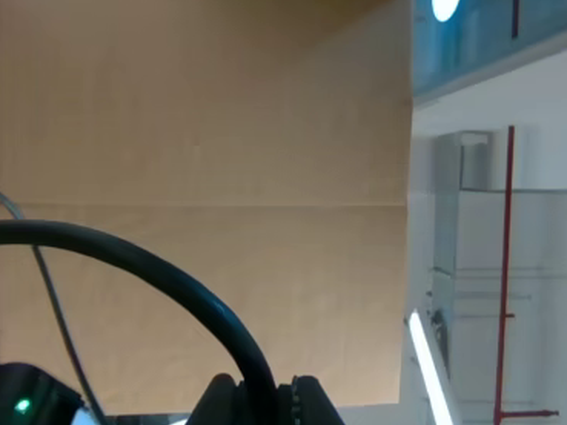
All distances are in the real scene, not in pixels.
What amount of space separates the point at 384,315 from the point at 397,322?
0.03 metres

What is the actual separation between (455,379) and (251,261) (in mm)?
2862

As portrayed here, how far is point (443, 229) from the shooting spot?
3.46 meters

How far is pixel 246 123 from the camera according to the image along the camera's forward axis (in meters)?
0.95

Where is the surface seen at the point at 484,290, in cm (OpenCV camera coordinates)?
(133.3, 52.2, 332.8)

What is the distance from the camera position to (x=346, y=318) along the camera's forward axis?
1.01 m

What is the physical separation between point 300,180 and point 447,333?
274.9 centimetres

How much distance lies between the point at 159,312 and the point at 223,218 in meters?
0.22

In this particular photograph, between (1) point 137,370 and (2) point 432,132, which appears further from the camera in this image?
(2) point 432,132

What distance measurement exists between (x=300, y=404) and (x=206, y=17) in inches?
37.34

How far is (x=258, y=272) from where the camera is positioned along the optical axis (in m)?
0.98

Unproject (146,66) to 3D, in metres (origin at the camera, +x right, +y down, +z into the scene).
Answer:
(-0.254, -0.270, 0.924)

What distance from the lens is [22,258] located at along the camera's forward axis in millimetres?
922

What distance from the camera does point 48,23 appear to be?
0.90m

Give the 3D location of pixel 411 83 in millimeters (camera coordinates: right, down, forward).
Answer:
(249, -252, 990)

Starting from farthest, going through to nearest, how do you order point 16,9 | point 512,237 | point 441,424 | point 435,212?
point 435,212, point 512,237, point 441,424, point 16,9

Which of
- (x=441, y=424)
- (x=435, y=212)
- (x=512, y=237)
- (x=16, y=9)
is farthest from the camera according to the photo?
(x=435, y=212)

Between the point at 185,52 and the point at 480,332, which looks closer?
the point at 185,52

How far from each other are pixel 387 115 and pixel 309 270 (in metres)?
0.34

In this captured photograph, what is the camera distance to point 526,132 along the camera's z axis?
3.09 meters

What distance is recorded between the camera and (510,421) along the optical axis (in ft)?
11.17

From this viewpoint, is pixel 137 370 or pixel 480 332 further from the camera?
pixel 480 332

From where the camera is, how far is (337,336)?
101.3 cm
